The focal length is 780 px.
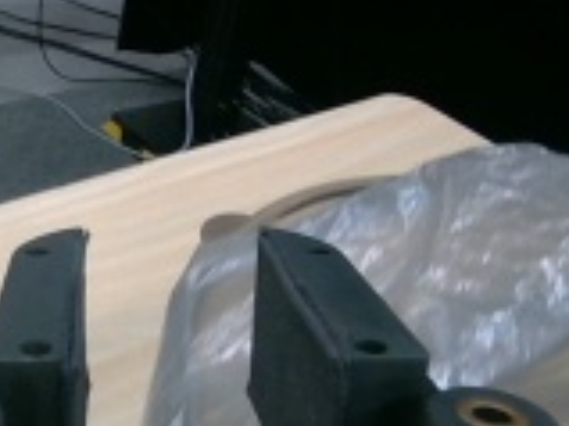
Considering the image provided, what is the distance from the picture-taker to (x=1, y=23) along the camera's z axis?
1.914m

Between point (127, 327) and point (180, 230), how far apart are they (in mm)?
84

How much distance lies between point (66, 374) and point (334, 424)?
27 mm

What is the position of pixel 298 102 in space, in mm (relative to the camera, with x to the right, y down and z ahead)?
(20, -222, 1609)

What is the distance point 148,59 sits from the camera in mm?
1986

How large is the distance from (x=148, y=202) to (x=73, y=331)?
14.34 inches

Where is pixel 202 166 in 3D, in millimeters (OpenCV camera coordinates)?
(-52, -29, 486)

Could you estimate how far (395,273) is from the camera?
6.65 inches

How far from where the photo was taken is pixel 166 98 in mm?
1851

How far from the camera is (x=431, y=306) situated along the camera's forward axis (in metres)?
0.160

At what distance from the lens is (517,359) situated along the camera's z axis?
0.156 m

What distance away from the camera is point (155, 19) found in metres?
1.625

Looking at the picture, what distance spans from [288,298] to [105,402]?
248mm

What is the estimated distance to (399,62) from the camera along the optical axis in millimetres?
1394

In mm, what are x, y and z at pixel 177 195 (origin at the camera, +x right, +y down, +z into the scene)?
(-64, -11, 455)

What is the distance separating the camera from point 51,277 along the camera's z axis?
0.092 meters
